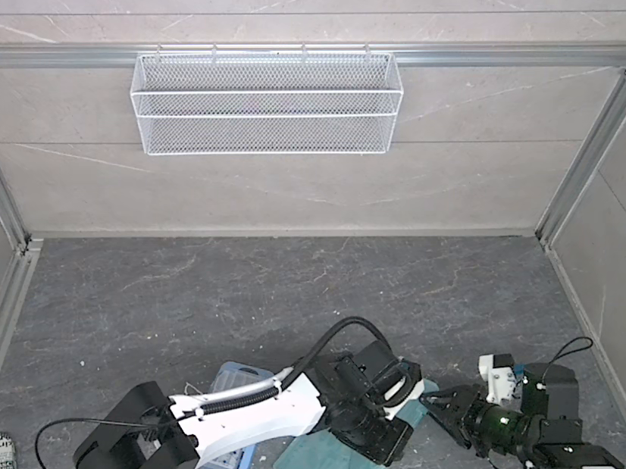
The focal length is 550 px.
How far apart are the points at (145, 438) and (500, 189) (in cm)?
96.2
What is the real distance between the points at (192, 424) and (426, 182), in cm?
84.5
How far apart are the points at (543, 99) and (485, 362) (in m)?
0.534
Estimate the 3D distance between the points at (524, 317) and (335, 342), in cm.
60.0
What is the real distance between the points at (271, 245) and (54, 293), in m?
0.469
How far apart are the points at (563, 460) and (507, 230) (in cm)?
75.7
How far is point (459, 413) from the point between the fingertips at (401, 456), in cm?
12.5
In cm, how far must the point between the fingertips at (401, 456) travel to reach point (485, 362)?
19.0
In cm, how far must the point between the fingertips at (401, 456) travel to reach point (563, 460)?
25.0
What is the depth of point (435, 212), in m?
1.230
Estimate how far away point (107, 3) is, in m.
0.884
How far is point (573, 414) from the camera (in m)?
0.667
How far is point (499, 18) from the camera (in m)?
0.897
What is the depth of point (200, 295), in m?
1.136
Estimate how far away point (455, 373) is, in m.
1.010
